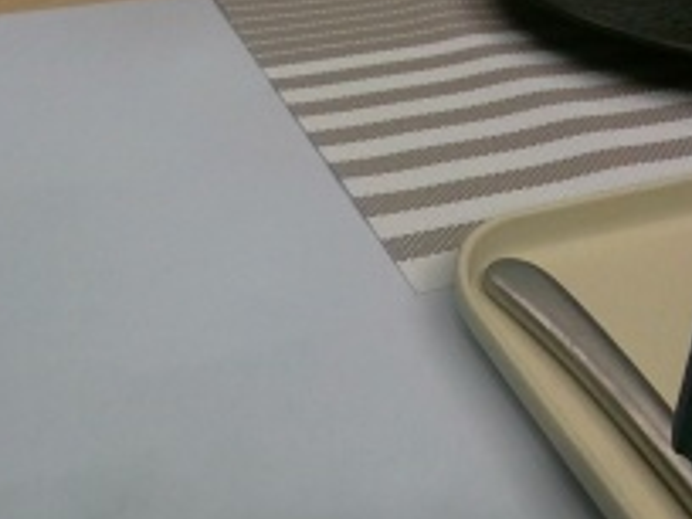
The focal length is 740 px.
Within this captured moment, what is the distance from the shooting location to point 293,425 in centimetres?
18.3

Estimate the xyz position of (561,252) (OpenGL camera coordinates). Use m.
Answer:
(0.065, 0.002, -0.237)

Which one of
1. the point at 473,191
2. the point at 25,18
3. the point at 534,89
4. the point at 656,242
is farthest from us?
the point at 25,18

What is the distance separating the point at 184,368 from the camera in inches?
7.61

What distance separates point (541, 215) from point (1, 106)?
0.694ft

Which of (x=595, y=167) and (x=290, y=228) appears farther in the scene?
(x=595, y=167)

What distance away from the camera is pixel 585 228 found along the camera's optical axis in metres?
0.241

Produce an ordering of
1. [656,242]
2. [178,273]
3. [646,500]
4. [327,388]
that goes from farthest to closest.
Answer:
1. [656,242]
2. [178,273]
3. [327,388]
4. [646,500]

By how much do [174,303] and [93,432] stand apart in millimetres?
48

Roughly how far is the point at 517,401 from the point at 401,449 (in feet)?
0.114

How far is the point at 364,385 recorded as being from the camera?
0.195 m

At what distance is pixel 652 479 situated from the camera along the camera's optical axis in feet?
0.578

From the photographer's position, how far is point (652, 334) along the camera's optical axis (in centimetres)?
21.3

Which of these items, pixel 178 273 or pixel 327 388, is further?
pixel 178 273

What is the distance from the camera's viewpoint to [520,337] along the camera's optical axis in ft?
0.676

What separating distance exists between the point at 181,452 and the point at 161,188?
0.110 m

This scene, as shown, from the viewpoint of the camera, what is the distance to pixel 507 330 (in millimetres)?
208

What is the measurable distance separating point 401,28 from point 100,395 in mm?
248

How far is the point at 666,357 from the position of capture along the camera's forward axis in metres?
0.207

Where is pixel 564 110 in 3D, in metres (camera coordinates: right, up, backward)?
(0.086, 0.059, -0.309)

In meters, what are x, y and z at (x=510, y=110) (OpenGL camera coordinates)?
(0.064, 0.060, -0.308)

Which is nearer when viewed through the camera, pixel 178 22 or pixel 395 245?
pixel 395 245

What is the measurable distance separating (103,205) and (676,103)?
233 mm
